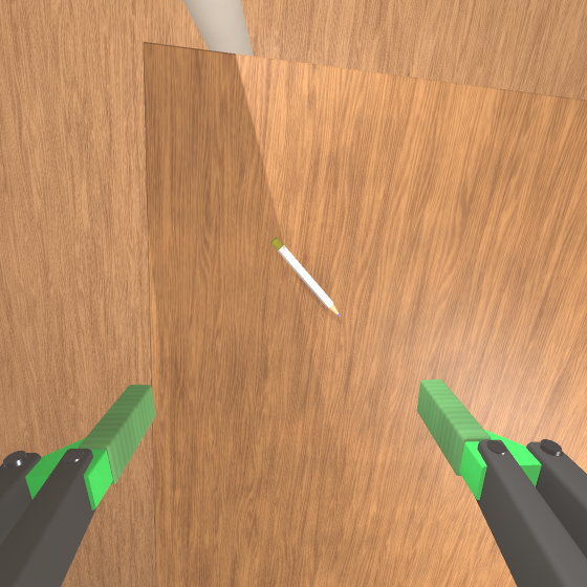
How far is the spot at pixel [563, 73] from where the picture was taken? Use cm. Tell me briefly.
Somewhere near 106.5 centimetres.

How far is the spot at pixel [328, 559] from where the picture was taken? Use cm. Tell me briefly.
Somewhere near 53.7 centimetres.

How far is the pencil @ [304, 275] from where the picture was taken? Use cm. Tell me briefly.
Somewhere near 38.6 centimetres.

